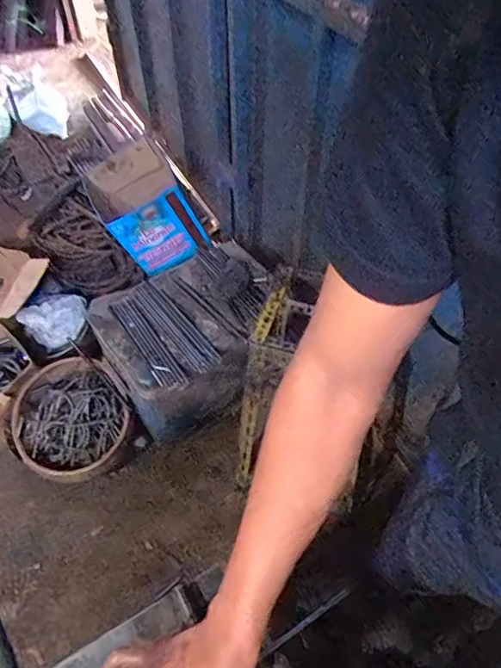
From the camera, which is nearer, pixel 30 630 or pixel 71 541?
pixel 30 630

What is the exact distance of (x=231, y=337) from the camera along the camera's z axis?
4.142 feet

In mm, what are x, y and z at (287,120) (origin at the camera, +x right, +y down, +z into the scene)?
(111, -629, 1426)

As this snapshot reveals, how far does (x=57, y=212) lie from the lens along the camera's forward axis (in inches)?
70.33

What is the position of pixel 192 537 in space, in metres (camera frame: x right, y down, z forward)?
(-0.156, 0.545, 1.293)

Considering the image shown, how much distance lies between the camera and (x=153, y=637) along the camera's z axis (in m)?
0.52

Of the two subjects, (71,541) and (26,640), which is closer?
(26,640)

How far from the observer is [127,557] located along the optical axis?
1.25m

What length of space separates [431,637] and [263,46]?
4.859 feet

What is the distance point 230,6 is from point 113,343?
84.4 cm

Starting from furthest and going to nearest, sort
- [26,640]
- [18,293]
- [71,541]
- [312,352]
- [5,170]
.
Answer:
[5,170]
[18,293]
[71,541]
[26,640]
[312,352]

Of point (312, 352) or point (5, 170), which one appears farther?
point (5, 170)

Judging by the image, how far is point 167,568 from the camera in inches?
49.28

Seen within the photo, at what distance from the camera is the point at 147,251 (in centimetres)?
172.7

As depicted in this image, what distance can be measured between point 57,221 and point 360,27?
53.23 inches

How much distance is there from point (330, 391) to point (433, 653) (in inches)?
39.58

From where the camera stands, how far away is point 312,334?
0.37 m

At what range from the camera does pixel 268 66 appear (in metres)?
1.30

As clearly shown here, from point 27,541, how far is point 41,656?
269 millimetres

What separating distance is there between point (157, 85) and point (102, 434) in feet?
5.55

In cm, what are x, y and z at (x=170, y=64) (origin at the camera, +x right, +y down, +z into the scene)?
(-37.9, -128.3, 229.5)

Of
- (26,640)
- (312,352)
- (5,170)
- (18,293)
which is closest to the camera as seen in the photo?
(312,352)

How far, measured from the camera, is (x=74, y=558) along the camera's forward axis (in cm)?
124.3
